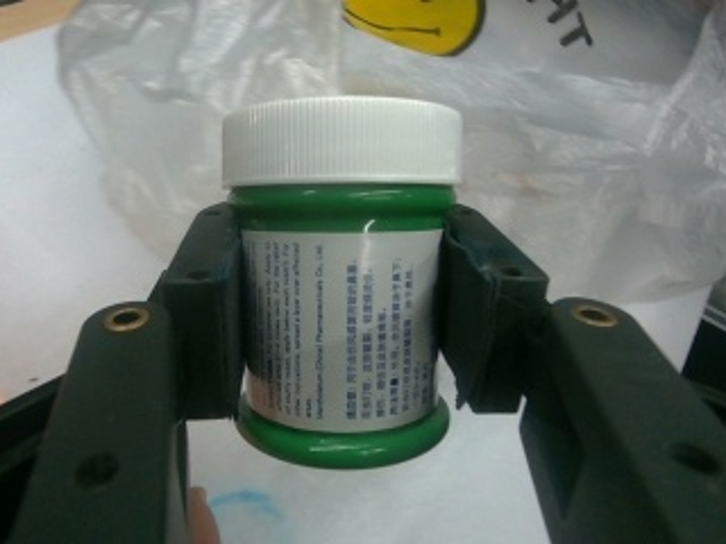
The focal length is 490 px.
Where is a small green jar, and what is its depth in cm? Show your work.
Position in the image: (343, 164)
Endpoints: (342, 98), (342, 468)
Apparent size = 468 - 98 = 370 px
Physical size ≈ 6.5 cm
Depth = focal length × physical size / apparent size = 490 × 6.5 / 370 = 8.6 cm
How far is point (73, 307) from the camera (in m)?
0.23
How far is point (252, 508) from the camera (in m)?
0.18
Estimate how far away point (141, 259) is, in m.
0.25
